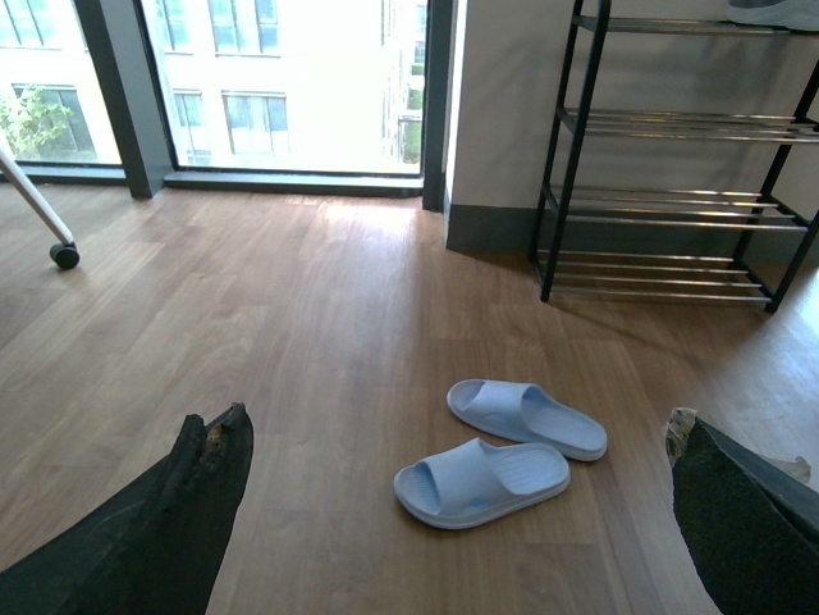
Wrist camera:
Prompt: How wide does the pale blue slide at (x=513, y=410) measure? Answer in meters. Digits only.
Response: 0.09

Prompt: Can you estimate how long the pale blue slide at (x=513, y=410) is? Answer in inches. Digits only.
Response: 9

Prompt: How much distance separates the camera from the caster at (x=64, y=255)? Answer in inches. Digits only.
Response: 47

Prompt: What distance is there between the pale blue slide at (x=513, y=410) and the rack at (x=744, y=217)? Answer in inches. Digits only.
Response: 34

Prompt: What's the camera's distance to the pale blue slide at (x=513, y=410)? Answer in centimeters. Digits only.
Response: 74

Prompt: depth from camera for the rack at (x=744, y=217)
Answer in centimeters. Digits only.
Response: 120

